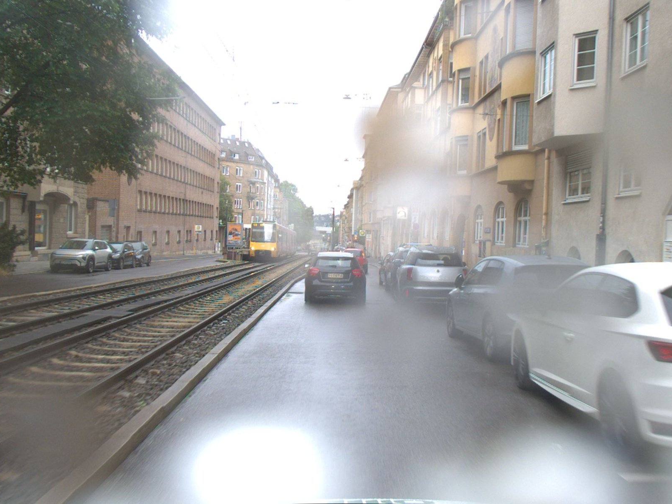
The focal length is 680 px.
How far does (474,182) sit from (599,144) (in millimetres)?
15419

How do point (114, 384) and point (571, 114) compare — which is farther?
point (571, 114)

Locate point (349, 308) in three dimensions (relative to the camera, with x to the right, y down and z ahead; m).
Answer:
(0.35, 1.40, 17.70)

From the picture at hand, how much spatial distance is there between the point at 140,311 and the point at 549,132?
453 inches

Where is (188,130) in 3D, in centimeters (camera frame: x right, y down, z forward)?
(-1642, -1289, 7592)

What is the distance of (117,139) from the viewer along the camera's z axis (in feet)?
77.8

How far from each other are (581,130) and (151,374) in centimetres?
1307

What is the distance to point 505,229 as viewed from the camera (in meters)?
27.0

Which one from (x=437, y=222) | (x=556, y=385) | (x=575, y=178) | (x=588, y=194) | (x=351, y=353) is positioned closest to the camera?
(x=556, y=385)

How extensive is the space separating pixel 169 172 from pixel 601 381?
66.2 metres

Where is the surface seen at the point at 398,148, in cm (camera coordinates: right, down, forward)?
(669, -1055, 7276)

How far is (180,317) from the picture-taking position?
50.2ft

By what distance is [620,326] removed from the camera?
17.7 ft

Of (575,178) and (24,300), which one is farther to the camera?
(575,178)

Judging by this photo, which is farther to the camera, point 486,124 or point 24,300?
point 486,124

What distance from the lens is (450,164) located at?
114 ft

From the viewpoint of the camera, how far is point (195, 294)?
21.8 m

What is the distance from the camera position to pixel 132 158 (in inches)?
1042

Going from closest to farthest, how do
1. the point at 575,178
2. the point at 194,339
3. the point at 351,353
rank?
the point at 351,353 → the point at 194,339 → the point at 575,178

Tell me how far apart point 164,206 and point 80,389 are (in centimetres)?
6120

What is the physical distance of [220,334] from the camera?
11860mm

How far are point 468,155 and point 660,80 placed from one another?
1887cm

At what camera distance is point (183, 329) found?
508 inches
